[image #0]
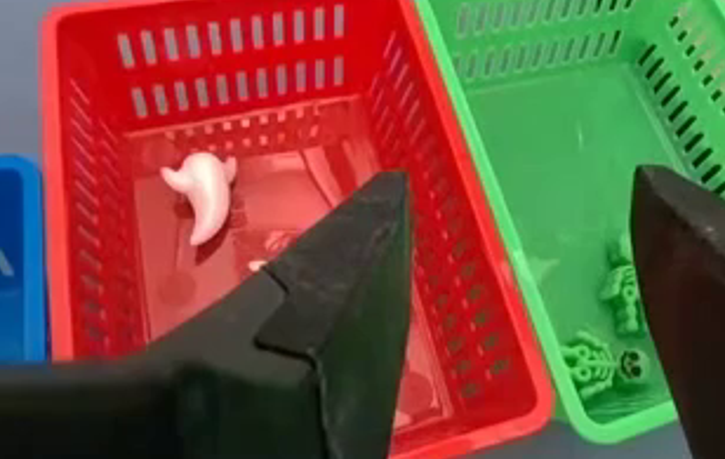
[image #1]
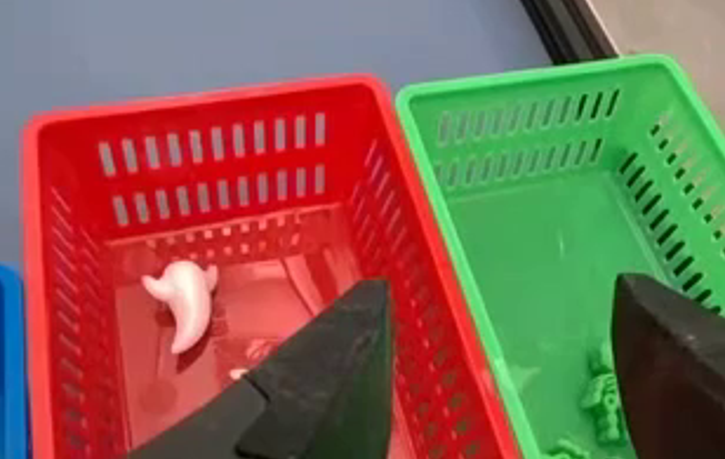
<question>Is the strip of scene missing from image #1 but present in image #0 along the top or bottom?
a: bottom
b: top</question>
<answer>a: bottom</answer>
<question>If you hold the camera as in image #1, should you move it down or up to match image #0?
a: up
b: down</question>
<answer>b: down</answer>
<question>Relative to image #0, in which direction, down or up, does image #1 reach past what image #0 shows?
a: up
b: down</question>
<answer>a: up</answer>
